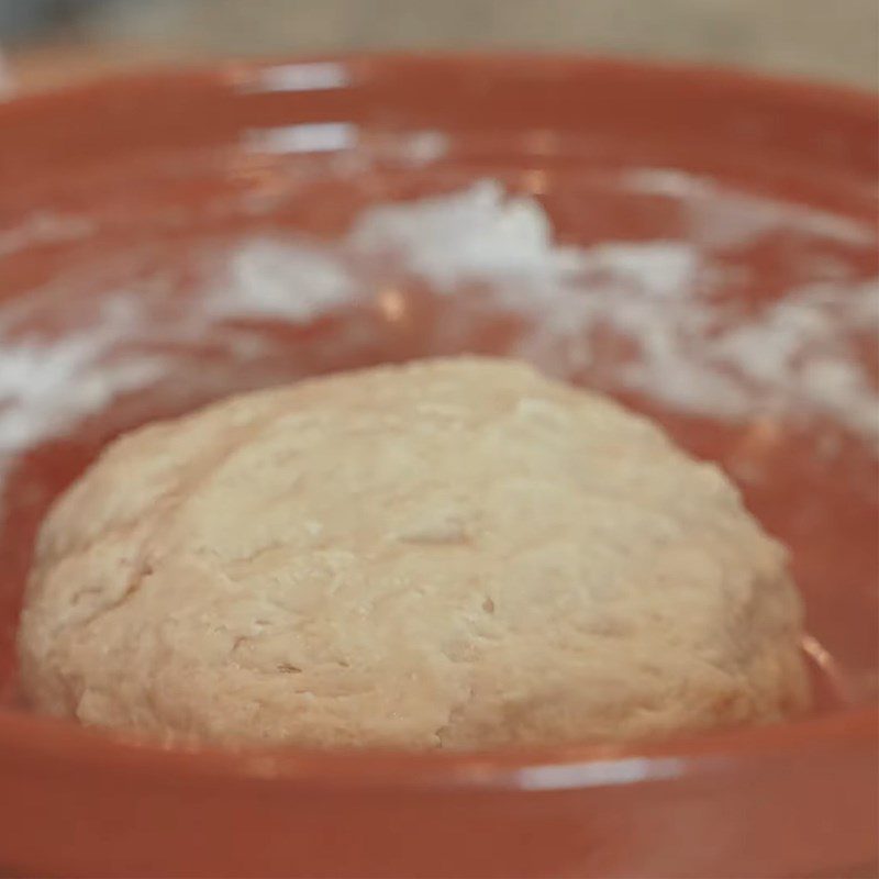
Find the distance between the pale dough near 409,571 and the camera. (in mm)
That's 403 mm.
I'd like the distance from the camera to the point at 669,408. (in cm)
I'd say 51.9 cm.
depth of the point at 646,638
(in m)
Estimated at 0.399 m.
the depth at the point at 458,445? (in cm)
The point at 458,445 sits about 44.0 cm away.
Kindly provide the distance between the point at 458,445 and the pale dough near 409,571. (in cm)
Roughly 4.7 cm in a straight line.
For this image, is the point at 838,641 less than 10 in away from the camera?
No
